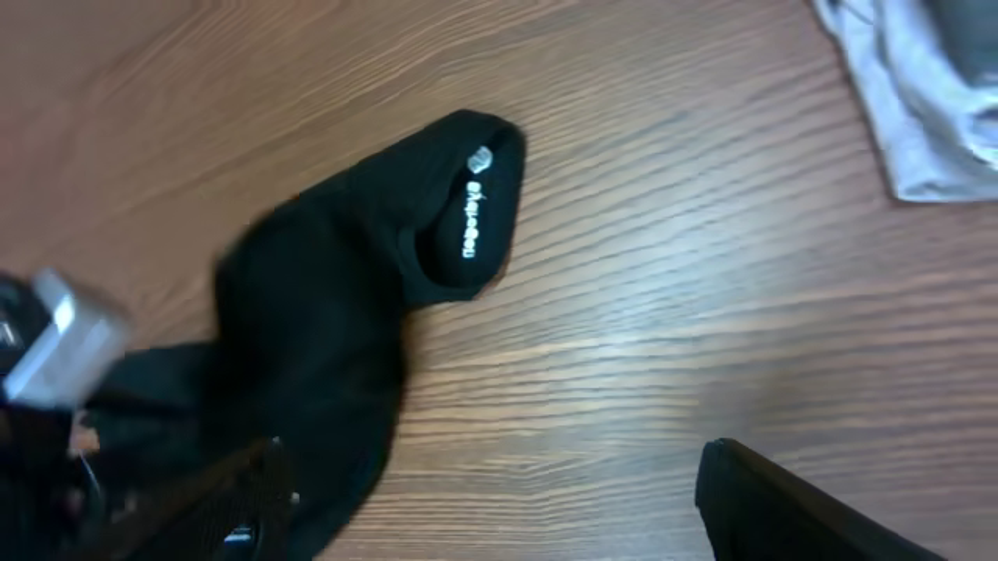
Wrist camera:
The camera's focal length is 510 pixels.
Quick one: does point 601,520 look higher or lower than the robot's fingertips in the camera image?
lower
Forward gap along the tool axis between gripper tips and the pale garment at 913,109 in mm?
approximately 167 mm
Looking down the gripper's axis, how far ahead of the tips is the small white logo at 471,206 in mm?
approximately 256 mm
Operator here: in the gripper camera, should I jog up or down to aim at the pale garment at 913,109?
up
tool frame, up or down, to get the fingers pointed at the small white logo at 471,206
down
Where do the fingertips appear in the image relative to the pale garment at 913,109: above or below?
below
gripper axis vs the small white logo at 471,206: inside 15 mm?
no
